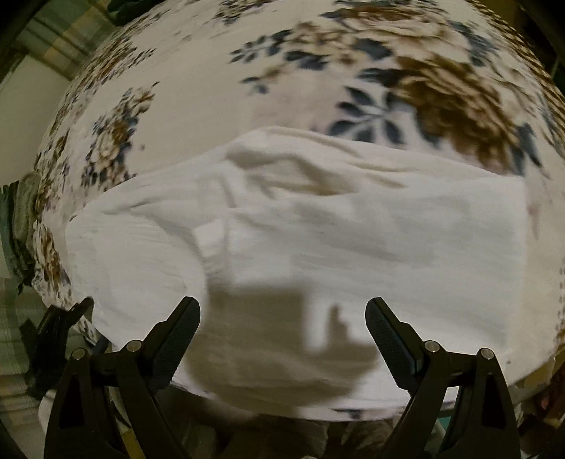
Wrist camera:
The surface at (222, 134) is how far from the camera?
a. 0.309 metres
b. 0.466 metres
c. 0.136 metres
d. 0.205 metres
d

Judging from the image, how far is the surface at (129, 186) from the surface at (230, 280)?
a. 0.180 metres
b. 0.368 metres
a

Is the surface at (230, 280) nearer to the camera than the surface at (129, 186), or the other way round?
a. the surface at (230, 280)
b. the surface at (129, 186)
a

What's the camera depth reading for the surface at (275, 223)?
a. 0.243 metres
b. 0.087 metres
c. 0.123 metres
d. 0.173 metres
d

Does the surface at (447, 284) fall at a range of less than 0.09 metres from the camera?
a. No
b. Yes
a

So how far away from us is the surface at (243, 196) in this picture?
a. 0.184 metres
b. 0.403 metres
a

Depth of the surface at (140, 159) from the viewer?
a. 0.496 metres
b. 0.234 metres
b

